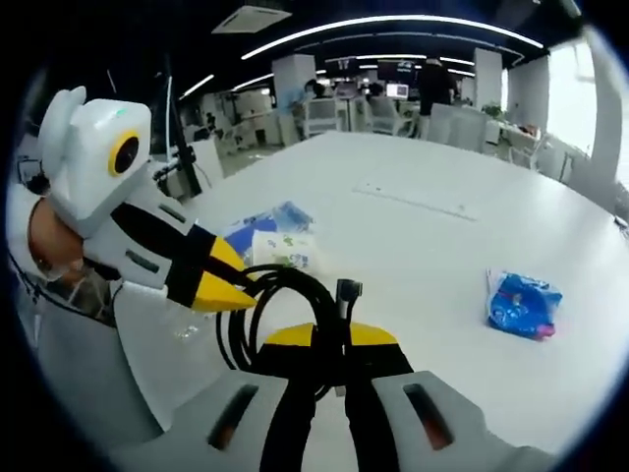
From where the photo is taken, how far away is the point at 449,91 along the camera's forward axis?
5.477ft

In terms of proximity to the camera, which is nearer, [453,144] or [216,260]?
[216,260]

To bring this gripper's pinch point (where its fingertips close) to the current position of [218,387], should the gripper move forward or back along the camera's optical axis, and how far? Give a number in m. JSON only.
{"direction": "back", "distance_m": 0.083}

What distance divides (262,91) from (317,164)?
525.3 centimetres

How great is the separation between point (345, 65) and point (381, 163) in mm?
3193

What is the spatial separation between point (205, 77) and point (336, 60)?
371.0 centimetres

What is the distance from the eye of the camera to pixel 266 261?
0.802 feet

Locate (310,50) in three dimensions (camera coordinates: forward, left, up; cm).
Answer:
(395.5, 41.9, 468.3)

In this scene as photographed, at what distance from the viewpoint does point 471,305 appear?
210 mm

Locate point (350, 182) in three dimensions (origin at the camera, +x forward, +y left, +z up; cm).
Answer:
(51.3, -6.1, 11.7)

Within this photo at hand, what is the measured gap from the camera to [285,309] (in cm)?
24.5

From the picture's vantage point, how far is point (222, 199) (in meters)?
0.529

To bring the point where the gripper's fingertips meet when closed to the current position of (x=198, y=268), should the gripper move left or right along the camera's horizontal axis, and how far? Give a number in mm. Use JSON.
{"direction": "left", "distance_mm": 95}

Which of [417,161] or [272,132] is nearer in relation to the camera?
[417,161]

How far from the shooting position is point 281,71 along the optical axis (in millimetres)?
4127

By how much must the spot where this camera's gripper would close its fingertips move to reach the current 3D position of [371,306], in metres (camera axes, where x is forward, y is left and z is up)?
(0.110, -0.044, -0.039)

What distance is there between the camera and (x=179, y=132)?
0.519 metres

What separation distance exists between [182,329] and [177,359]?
1.89 inches

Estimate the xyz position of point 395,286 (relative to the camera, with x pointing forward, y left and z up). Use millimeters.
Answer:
(257, -92, -76)

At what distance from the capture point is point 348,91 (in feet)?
9.706

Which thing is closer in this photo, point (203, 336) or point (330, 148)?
point (203, 336)

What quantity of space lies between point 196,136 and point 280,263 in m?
5.336

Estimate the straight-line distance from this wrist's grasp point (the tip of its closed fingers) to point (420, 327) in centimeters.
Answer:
13.7

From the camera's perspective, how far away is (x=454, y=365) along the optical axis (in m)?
0.156

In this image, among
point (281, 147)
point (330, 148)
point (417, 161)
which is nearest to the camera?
point (417, 161)

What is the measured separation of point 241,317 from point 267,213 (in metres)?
0.285

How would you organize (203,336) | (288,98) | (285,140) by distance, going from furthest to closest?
(285,140) > (288,98) > (203,336)
